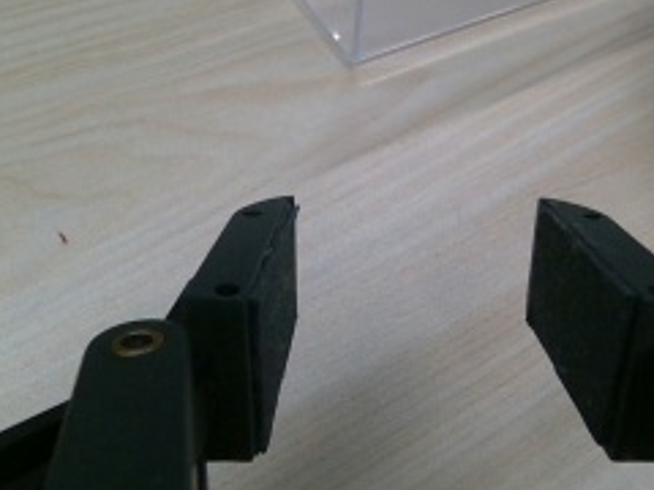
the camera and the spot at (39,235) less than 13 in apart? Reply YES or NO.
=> YES.
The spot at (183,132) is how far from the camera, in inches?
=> 6.7
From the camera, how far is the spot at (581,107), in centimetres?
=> 18.1
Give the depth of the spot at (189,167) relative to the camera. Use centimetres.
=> 16.3
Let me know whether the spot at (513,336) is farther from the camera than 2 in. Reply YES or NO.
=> YES.
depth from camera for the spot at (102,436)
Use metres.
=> 0.059
